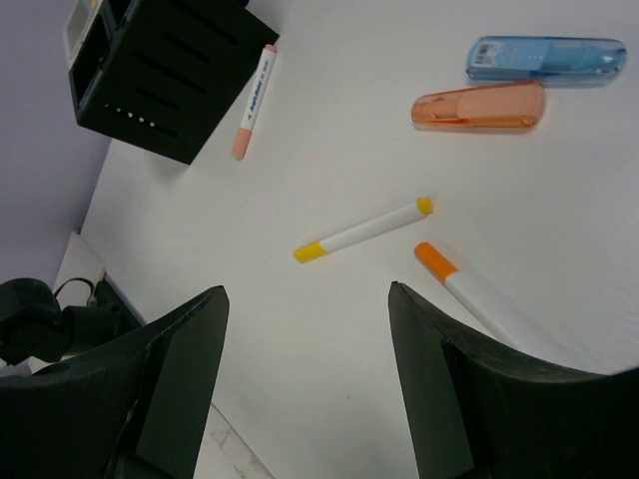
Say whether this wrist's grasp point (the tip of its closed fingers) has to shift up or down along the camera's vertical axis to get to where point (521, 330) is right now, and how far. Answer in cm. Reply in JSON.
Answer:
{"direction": "down", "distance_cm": 2.9}

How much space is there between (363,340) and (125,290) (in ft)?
1.317

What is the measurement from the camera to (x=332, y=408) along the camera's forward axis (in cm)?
28.7

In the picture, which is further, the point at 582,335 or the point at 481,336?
the point at 582,335

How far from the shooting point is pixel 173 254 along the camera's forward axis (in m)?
0.478

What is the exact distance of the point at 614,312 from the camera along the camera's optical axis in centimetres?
19.1

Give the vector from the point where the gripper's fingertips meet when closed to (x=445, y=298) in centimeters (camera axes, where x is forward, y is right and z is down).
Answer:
(9.9, 8.3, 1.6)

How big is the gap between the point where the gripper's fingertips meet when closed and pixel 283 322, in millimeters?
195

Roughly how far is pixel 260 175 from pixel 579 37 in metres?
0.274

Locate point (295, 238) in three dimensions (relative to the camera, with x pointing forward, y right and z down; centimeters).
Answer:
(34.5, -2.3, -0.4)

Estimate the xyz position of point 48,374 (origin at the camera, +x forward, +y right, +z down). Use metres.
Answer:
(0.070, -0.049, 0.024)

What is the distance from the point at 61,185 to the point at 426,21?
26.02 inches

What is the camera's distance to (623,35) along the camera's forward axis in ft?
0.692

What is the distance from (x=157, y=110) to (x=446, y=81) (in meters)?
0.299

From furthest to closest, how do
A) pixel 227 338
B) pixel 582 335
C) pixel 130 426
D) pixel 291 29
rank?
pixel 291 29 → pixel 227 338 → pixel 582 335 → pixel 130 426

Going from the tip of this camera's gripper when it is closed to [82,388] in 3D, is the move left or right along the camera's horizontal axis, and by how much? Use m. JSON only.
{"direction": "left", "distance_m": 0.032}

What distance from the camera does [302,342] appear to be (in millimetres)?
318

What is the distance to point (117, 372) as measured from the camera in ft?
0.235

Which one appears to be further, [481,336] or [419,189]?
[419,189]

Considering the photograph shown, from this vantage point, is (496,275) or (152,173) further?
(152,173)

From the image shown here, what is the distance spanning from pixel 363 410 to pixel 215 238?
0.243m

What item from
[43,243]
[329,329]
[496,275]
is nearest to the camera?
[496,275]

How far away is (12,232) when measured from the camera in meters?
0.657

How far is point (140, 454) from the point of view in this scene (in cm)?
7.8

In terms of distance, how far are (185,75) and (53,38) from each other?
37.2 cm

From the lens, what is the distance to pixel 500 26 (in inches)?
10.13

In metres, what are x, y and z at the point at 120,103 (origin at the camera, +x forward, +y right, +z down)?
(0.392, -0.202, -0.140)
